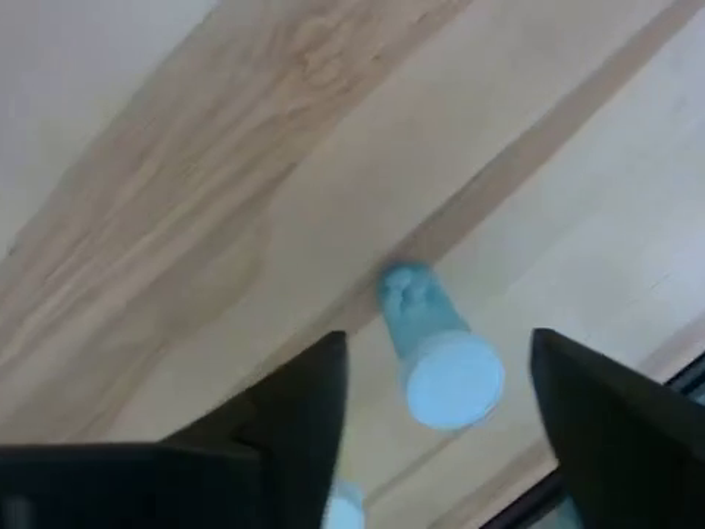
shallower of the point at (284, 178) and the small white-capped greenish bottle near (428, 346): the small white-capped greenish bottle near (428, 346)
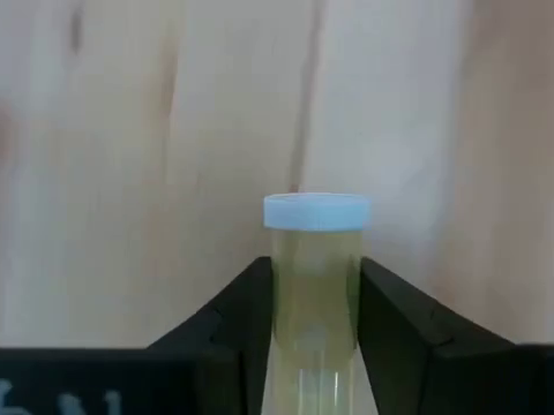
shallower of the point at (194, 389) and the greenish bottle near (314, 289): the point at (194, 389)
